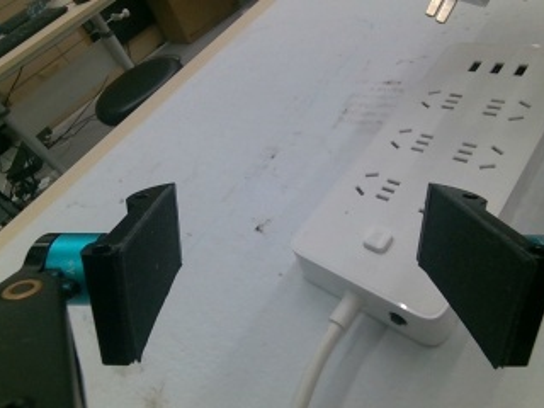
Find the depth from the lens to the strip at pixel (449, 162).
~21.0 cm
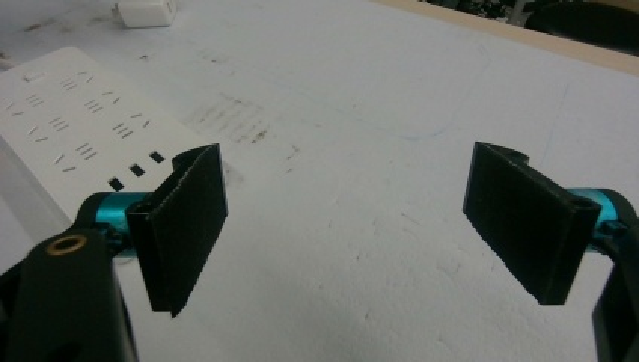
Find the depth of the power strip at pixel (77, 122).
~22.7 cm
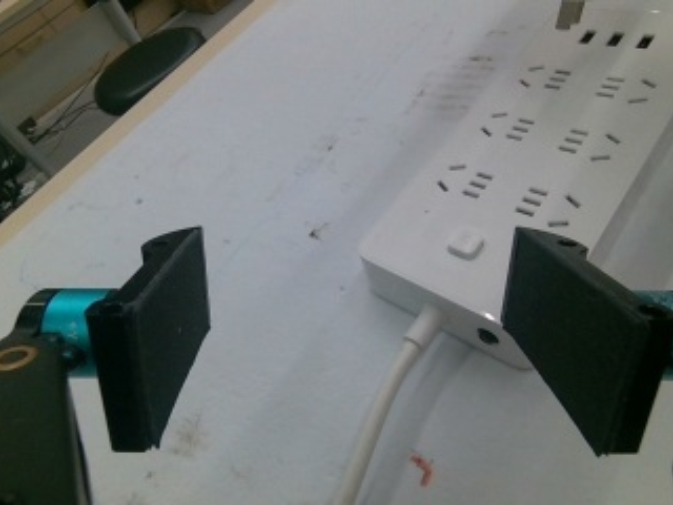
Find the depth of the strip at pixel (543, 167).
~21.2 cm
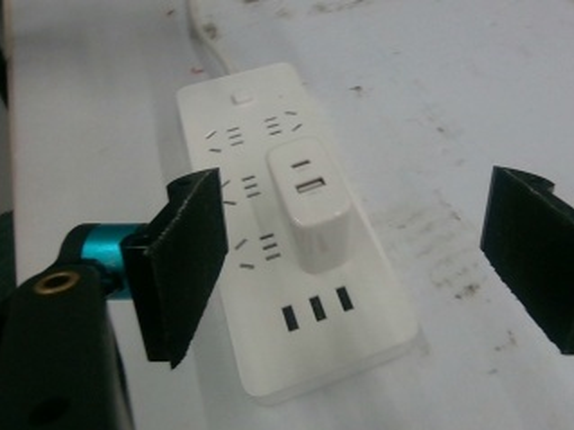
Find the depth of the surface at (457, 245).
~22.9 cm
